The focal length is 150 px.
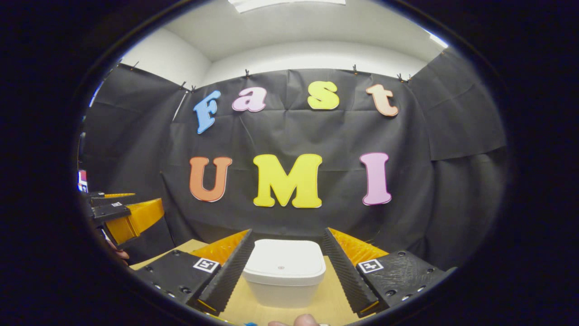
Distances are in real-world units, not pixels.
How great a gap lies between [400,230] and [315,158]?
70.4cm

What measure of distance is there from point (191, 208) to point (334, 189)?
837 millimetres

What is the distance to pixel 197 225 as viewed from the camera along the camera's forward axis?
0.686 m

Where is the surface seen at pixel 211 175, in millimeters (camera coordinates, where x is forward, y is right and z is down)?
(732, -447, 47)

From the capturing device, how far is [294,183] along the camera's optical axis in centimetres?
69.6

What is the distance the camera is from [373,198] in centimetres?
61.9

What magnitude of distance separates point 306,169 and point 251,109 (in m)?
0.520

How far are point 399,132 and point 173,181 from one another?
4.819 ft

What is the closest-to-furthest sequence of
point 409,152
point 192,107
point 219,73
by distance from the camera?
point 409,152 < point 192,107 < point 219,73

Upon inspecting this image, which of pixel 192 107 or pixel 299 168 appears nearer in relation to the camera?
pixel 299 168

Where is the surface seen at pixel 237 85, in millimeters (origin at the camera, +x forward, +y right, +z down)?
(832, -389, -679)

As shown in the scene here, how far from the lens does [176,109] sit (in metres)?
0.754

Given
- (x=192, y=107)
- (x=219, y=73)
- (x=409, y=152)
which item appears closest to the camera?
(x=409, y=152)

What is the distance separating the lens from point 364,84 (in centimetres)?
73.1

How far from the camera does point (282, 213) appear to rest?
2.235 feet

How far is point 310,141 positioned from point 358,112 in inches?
14.31

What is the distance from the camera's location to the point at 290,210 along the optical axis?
680 mm

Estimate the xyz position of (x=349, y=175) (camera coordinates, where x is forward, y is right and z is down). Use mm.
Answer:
(670, 289, 41)

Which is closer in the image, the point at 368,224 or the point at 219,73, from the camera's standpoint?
the point at 368,224

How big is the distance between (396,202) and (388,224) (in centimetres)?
15.0

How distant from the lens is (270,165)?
0.719 metres

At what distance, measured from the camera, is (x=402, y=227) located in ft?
1.891

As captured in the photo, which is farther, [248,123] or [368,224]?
[248,123]
